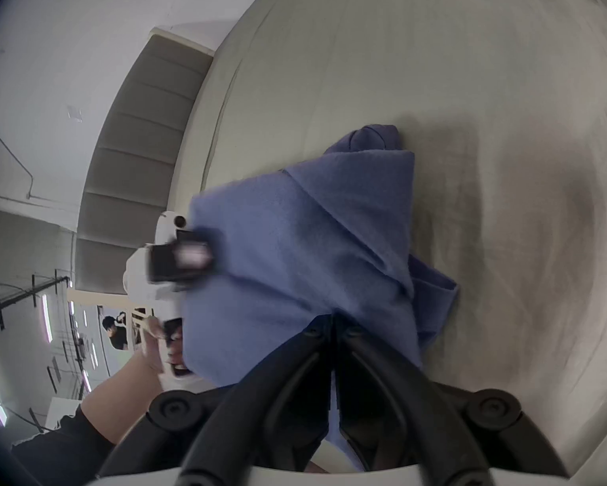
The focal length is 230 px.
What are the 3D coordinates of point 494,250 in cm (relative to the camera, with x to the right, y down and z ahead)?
(7.1, 0.5, 6.4)

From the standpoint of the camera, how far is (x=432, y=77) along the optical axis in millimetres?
80

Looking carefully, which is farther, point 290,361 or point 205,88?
point 205,88

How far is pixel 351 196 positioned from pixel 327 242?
23 millimetres

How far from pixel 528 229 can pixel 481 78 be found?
0.072m

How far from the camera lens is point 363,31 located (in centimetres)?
11.5

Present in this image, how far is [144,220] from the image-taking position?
2.259 feet

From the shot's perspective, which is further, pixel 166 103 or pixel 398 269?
pixel 166 103

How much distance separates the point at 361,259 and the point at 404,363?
0.158 ft

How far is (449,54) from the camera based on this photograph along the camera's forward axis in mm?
71

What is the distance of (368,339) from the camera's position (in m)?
0.079

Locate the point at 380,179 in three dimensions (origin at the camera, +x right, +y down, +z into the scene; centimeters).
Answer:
(3.3, -2.8, 9.1)

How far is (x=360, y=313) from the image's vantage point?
0.294 feet

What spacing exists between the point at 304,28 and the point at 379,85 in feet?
0.574

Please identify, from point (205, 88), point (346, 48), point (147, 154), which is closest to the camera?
point (346, 48)

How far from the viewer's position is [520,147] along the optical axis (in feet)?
0.173

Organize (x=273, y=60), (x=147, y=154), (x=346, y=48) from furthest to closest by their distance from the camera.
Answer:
(x=147, y=154)
(x=273, y=60)
(x=346, y=48)

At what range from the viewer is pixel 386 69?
0.101 meters

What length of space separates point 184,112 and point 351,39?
0.912 meters

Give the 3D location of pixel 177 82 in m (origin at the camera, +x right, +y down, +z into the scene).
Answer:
(-0.573, -0.662, 0.711)

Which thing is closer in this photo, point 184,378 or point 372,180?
point 372,180

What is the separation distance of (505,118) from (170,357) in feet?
1.168

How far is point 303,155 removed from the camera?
0.488 ft
